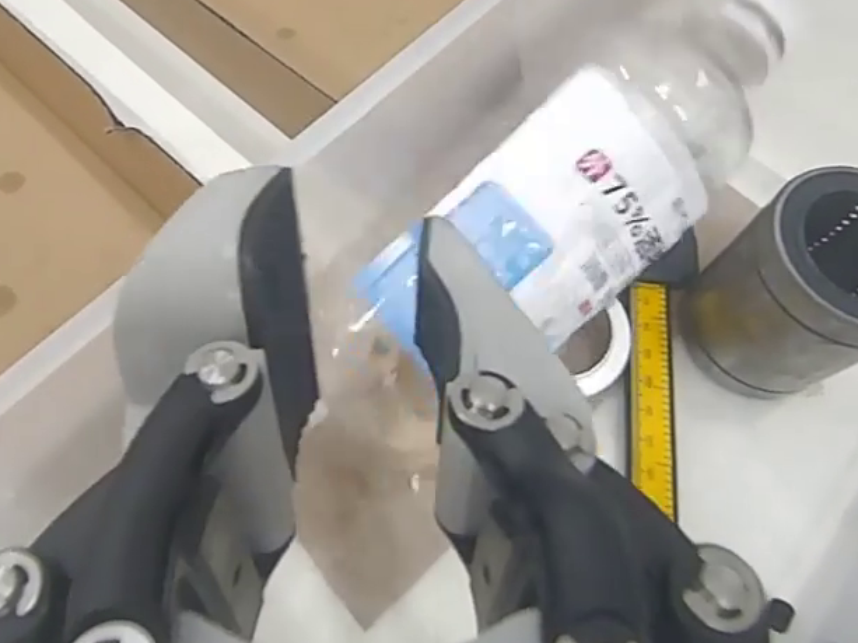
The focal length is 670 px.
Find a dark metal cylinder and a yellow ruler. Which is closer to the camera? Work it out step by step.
Dark metal cylinder: at (823, 297), depth: about 17.1 cm
Yellow ruler: at (652, 392), depth: about 22.7 cm
Comparison: 17.1 < 22.7
Closer to the camera: dark metal cylinder
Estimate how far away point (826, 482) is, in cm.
21.2
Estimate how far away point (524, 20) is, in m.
0.212
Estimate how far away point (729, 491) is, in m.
0.213
